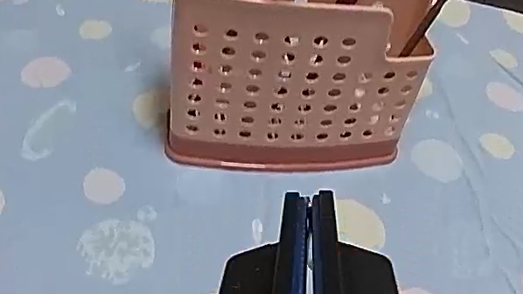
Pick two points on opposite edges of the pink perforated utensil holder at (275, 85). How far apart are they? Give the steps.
Physical size ≈ 17.8 cm
Edges: (171, 55), (427, 70)
Size in the image = √((427 − 171)² + (70 − 55)²) = 256 px
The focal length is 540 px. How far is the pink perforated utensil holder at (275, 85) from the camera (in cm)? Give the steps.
Distance from the camera = focal length × physical size / size in the image = 540 × 17.8 / 256 = 37.5 cm
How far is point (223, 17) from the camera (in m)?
0.321
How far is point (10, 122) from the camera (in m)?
0.376
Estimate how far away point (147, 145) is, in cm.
39.6
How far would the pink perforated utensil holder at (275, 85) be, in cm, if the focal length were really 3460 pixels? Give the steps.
Distance from the camera = focal length × physical size / size in the image = 3460 × 17.8 / 256 = 240.6 cm
